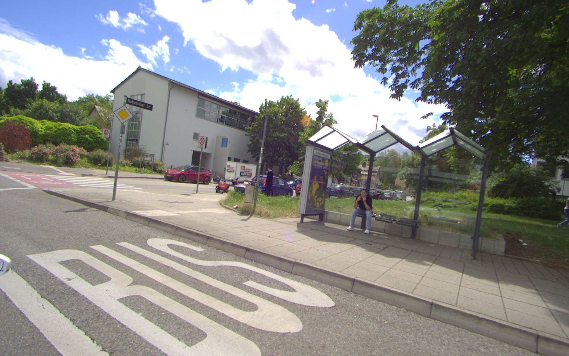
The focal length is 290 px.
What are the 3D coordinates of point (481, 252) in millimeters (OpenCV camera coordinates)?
(5095, 1664, 7616)

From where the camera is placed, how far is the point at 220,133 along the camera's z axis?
141 feet

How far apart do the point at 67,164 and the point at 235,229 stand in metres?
23.1

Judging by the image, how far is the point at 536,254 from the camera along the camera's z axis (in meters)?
7.57

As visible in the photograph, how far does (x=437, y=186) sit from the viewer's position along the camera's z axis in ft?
105

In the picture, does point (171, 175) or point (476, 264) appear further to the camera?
point (171, 175)

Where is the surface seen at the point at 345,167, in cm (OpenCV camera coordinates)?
(1271, -371, 6210)

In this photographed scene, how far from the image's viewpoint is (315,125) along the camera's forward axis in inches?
678

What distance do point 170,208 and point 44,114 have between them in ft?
135

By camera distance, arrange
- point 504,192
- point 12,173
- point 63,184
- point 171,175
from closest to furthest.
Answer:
point 63,184 < point 12,173 < point 504,192 < point 171,175

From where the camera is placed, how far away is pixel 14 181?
12.8m

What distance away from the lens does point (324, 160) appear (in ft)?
31.6

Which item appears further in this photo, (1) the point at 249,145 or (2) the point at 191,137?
(1) the point at 249,145

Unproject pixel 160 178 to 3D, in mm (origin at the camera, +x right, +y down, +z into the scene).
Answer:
(-10961, -645, 25652)

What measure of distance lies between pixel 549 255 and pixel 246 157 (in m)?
42.8

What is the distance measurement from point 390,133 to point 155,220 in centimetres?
621

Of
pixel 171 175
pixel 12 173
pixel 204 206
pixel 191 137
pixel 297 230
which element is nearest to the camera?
pixel 297 230

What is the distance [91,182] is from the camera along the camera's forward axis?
16.5 m

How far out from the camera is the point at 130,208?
8274mm

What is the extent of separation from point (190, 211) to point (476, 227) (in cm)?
821

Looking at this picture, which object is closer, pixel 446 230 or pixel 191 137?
pixel 446 230

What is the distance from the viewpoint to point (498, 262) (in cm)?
664

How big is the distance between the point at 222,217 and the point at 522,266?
7305mm
